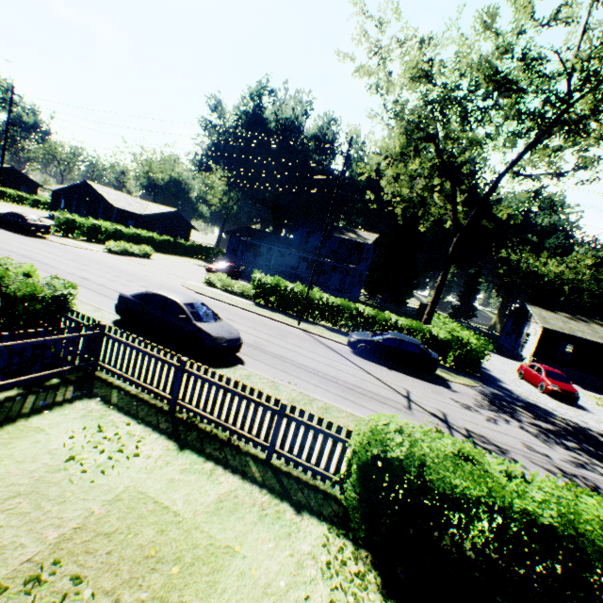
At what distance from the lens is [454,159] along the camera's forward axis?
2220 centimetres

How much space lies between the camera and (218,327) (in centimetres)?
1073

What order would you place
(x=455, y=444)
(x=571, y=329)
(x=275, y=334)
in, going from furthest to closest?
(x=571, y=329)
(x=275, y=334)
(x=455, y=444)

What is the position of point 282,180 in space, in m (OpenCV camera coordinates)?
(-3.39, -21.26, 52.94)

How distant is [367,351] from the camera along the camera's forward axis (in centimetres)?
1662

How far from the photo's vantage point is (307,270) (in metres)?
42.4

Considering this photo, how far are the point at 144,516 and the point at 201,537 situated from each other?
863 mm

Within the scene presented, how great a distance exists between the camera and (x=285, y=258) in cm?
4334

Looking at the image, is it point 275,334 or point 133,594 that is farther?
point 275,334

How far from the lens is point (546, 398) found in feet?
63.5

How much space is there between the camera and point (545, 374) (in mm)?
20719

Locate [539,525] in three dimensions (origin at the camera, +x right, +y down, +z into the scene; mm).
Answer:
(3335, 3137, 4227)

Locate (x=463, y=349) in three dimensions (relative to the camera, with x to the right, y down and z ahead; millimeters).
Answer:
(10643, 3134, 19859)

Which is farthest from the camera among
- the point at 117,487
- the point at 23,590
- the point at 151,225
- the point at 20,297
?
the point at 151,225

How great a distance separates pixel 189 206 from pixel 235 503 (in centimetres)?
8450

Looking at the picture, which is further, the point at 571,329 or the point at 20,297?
the point at 571,329

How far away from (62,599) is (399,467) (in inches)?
170

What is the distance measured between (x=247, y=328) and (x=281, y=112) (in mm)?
53351

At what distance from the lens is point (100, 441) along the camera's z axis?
534 cm

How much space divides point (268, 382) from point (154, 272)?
1892 cm

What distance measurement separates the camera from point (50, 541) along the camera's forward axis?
3660mm

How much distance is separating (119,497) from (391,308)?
6157 cm

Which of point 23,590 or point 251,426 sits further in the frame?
point 251,426
